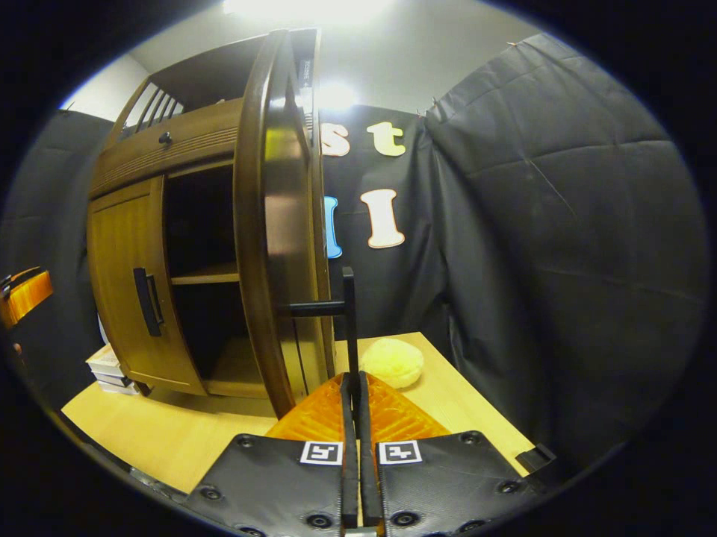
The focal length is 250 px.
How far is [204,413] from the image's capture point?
38.6 centimetres

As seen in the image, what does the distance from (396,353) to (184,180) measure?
25.12 inches

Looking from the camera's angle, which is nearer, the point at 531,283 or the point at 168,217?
the point at 168,217

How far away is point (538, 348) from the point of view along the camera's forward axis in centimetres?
57.4

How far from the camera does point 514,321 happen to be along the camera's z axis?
695mm

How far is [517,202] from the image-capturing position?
591 mm

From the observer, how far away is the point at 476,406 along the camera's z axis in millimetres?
416

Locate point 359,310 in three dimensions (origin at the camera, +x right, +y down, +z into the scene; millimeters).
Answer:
(6, 226, 1114)

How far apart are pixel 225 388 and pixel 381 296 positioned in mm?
833

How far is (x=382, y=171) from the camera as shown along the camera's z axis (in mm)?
1074

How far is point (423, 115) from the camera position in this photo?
110.3 centimetres

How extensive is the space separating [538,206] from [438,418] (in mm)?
665

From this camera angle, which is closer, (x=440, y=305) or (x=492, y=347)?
(x=492, y=347)

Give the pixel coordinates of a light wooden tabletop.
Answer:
(171, 432)

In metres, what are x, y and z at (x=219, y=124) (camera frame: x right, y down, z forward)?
(-0.232, -0.280, 0.284)

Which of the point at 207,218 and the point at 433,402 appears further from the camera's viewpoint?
the point at 207,218

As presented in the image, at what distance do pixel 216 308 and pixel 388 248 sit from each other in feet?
2.549

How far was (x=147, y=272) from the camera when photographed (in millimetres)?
307
